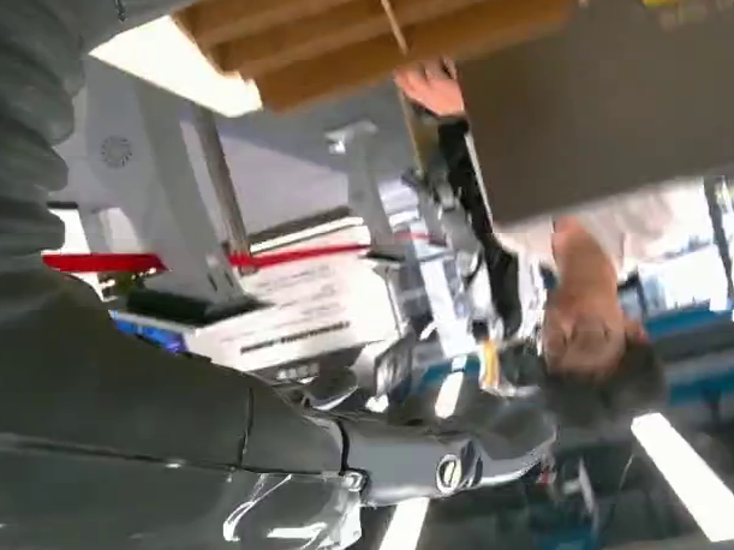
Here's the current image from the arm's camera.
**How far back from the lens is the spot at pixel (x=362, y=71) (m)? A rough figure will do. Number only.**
0.3

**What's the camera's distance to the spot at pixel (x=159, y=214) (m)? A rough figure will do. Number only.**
1.4

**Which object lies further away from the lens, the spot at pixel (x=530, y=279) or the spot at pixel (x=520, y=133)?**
spot at pixel (x=530, y=279)

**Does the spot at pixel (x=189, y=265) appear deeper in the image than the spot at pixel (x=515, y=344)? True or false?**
false

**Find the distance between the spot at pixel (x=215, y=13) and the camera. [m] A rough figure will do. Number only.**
0.3

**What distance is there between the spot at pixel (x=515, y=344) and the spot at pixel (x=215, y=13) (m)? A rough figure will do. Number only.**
2.0

